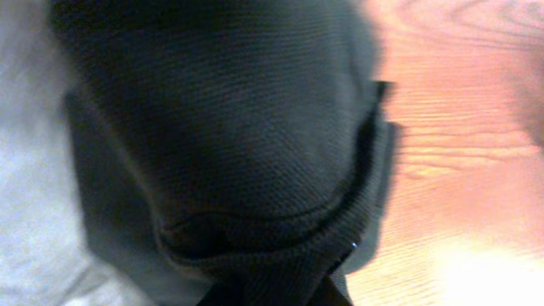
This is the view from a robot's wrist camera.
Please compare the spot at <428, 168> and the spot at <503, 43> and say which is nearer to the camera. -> spot at <428, 168>
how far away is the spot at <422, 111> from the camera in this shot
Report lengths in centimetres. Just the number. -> 40.4
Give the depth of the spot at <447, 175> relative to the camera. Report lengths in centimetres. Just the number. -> 40.7
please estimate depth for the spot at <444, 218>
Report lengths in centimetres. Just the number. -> 39.6
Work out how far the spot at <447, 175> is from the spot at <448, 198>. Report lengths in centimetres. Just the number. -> 3.4
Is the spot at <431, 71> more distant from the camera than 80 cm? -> No
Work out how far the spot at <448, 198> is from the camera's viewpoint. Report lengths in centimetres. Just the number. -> 40.3
